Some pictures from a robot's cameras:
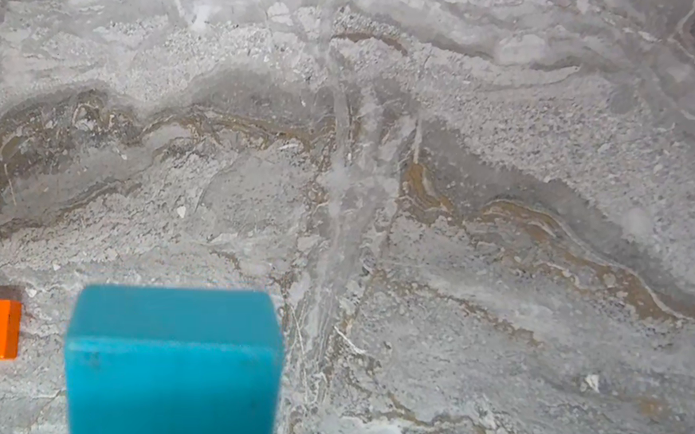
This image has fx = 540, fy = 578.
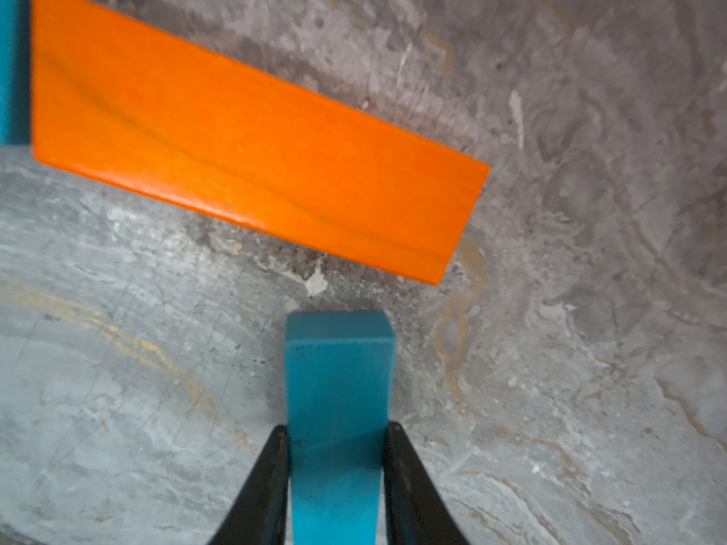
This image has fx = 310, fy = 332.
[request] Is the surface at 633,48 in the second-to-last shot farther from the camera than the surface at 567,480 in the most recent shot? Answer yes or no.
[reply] Yes
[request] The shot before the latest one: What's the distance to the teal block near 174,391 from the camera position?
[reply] 6.9 cm
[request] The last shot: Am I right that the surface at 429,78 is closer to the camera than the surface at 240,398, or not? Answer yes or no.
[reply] Yes
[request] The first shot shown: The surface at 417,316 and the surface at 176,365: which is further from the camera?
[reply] The surface at 417,316
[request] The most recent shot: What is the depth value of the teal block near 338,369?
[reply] 7.6 cm
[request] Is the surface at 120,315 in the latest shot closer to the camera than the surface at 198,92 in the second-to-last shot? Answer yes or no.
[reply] Yes
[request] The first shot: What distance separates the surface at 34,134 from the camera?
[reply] 28.6 cm
